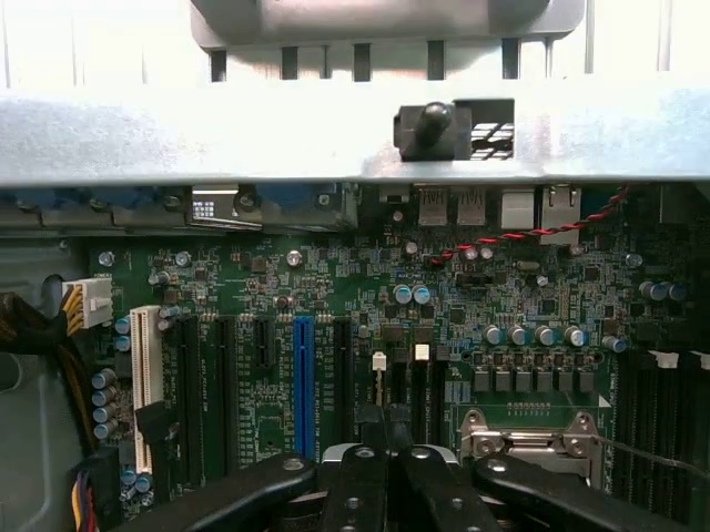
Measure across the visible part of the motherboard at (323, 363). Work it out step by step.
True span: about 30.2 cm
Edges: (113, 373), (694, 346)
Span in the image = sqrt((694 - 113)^2 + (373 - 346)^2) = 582 px
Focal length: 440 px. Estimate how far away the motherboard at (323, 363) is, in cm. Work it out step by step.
Depth = focal length * true span / span in the image = 440 * 30.2 / 582 = 22.8 cm
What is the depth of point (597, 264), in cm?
22.1
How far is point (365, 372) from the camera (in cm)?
23.0
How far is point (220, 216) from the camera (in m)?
0.124
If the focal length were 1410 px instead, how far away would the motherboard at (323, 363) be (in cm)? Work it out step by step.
Depth = focal length * true span / span in the image = 1410 * 30.2 / 582 = 73.2 cm
